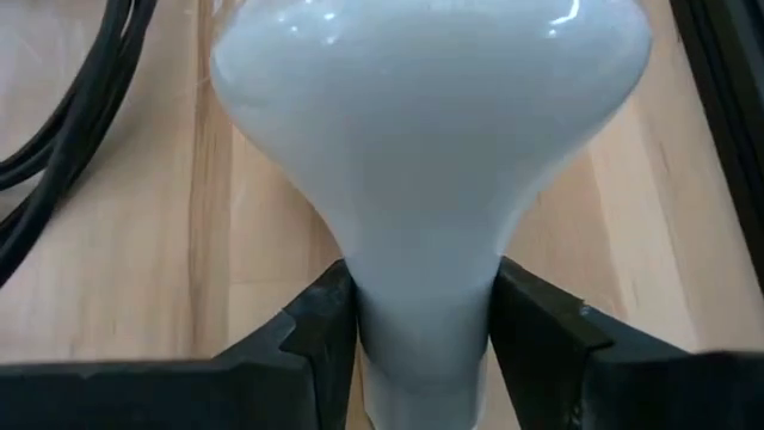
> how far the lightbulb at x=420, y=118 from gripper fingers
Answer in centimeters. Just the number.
6
